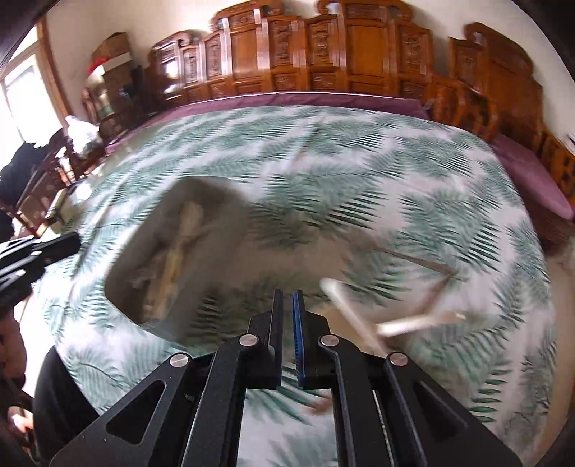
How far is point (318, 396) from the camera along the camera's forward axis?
16.0 cm

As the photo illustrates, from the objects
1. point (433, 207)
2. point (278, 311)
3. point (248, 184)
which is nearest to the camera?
point (278, 311)

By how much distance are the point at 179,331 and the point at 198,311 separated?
0.107ft

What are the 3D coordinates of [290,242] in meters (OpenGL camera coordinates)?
(0.005, 0.000, -0.266)

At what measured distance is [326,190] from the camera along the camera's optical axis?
1.032 feet

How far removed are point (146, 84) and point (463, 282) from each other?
7.502ft

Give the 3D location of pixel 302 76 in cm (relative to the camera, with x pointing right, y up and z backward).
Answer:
(8.9, 92.2, -97.5)

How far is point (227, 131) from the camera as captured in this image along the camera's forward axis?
1.655 feet

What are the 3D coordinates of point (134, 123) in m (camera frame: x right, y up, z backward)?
(-1.217, 0.961, -1.277)

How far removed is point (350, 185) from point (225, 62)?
137.6 centimetres

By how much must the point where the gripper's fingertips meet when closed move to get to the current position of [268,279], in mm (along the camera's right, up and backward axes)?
(-21, -4, -111)

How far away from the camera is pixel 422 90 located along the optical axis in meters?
0.775

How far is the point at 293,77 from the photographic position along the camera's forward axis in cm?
99.9

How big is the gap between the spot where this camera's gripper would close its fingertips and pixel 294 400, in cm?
10.9

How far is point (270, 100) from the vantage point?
93.6 cm

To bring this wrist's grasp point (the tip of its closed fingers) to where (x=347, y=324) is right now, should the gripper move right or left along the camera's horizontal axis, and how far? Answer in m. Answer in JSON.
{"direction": "right", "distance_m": 0.054}

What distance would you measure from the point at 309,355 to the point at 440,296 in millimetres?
201

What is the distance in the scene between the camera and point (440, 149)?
1.189 ft

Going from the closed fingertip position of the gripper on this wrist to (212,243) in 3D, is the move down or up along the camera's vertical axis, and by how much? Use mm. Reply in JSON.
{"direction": "up", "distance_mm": 35}

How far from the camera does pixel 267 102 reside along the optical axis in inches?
36.13

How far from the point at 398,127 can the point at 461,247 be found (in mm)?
346

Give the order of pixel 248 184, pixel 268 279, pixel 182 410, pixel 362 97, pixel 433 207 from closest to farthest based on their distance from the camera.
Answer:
pixel 182 410 < pixel 268 279 < pixel 433 207 < pixel 248 184 < pixel 362 97

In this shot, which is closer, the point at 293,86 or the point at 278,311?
the point at 278,311

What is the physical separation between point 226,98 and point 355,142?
113.8 cm

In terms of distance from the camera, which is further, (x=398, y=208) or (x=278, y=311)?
(x=398, y=208)

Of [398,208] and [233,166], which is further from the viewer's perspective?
[233,166]

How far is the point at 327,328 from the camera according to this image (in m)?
0.095
